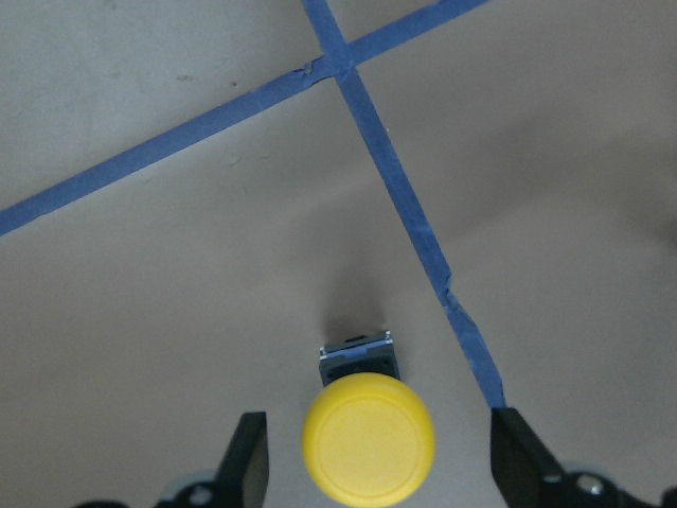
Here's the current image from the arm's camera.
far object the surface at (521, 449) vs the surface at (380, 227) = the surface at (380, 227)
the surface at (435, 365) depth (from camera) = 21.4 centimeters
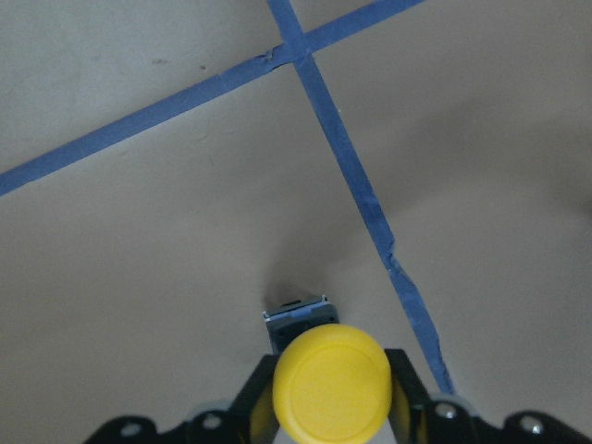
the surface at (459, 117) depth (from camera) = 20.6 centimeters
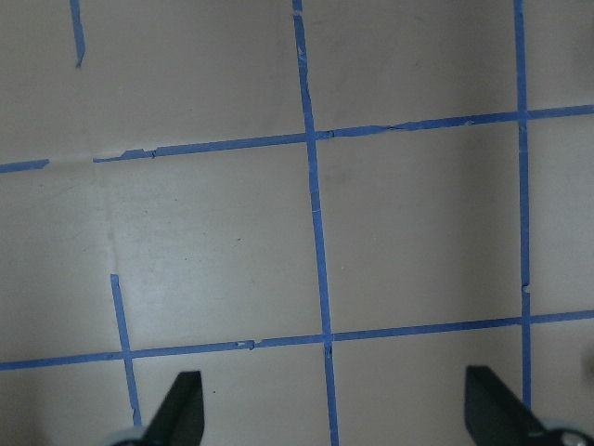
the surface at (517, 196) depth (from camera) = 49.6 centimeters
